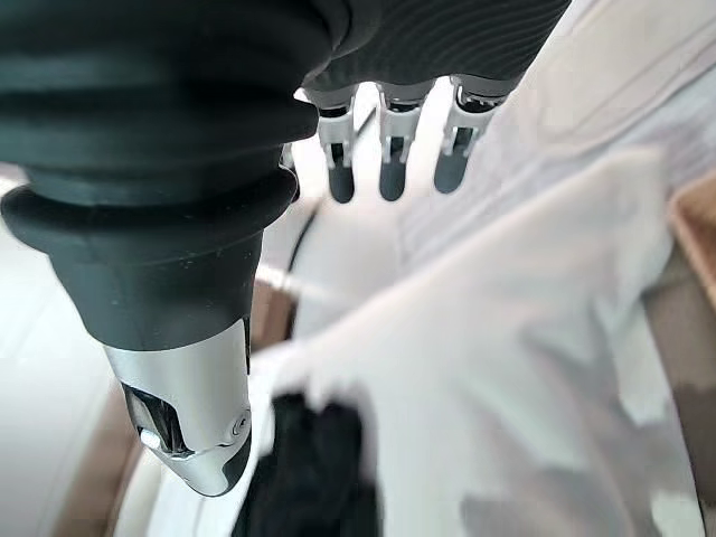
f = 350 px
(1) So how far away from us is the spot at (656, 328) in this picture?
Solution: about 390mm
(2) What's the spatial distance between the spot at (530, 181) and the spot at (281, 465)?
Solution: about 870mm
(3) Give me the depth of the spot at (252, 278).
Solution: about 71mm
(4) I'm trying to figure out if the spot at (382, 59) or the spot at (281, 465) is closer to the camera. Which?
Solution: the spot at (382, 59)
(5) Is the spot at (530, 181) located more distant from the camera compared to the spot at (464, 36)? (Y/N)
Solution: Y
(6) Tell me the distance from the camera to the spot at (184, 431).
Solution: about 73mm
(7) How much distance lies between the spot at (464, 36) and the spot at (382, 59), point to point?
Solution: about 20mm
(8) How far is it from the spot at (184, 431) over to the spot at (252, 278)?
Solution: about 35mm
